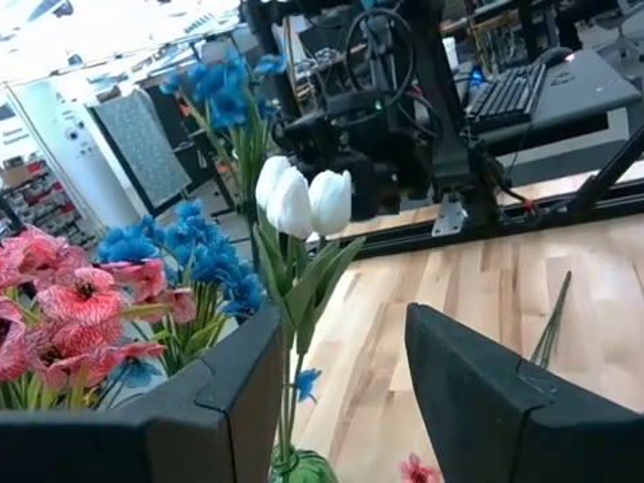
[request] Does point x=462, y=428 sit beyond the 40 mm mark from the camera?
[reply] Yep
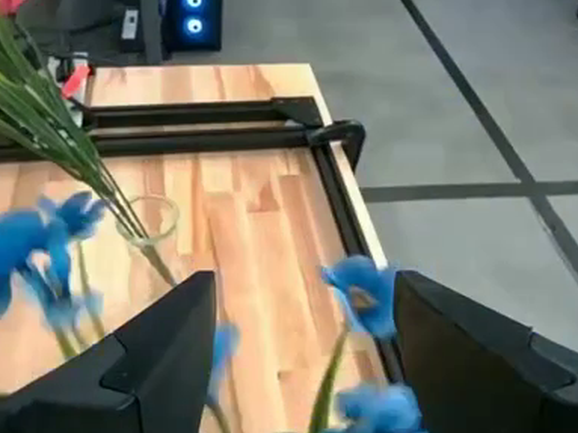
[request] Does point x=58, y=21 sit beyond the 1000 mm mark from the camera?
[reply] Yep
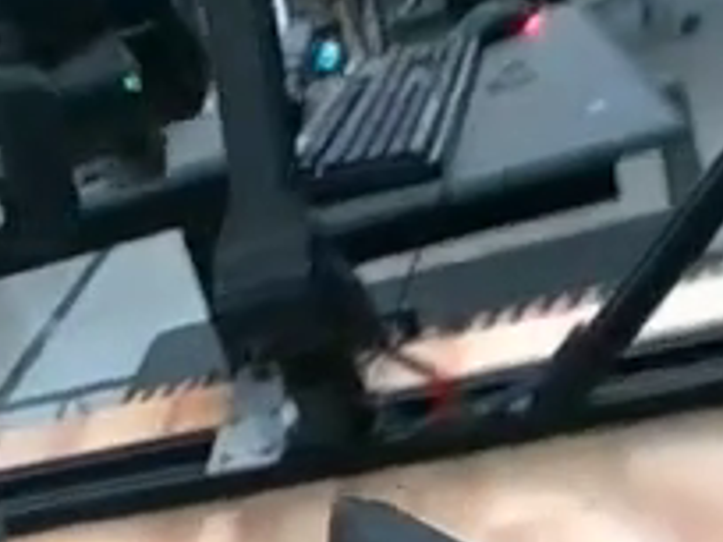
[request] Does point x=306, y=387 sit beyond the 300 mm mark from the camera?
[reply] Yep
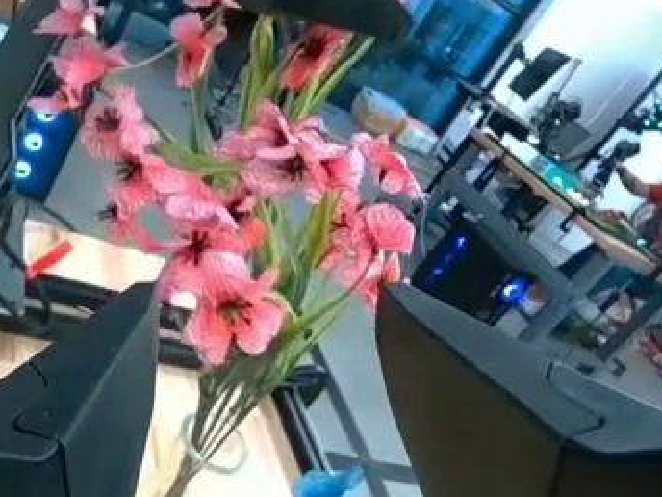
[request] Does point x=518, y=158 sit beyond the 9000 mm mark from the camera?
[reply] Nope
